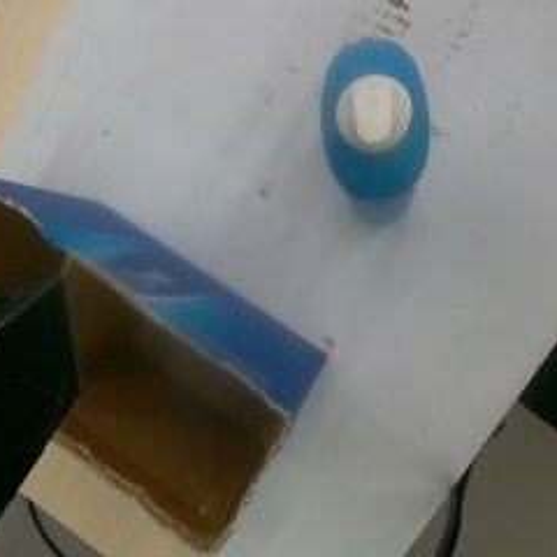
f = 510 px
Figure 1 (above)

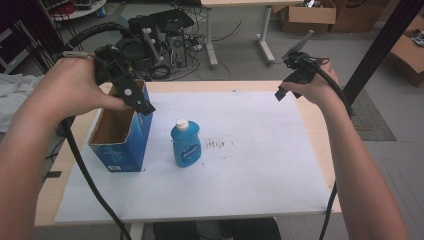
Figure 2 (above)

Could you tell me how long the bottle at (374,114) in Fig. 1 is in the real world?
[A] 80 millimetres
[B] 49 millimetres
[A] 80 millimetres
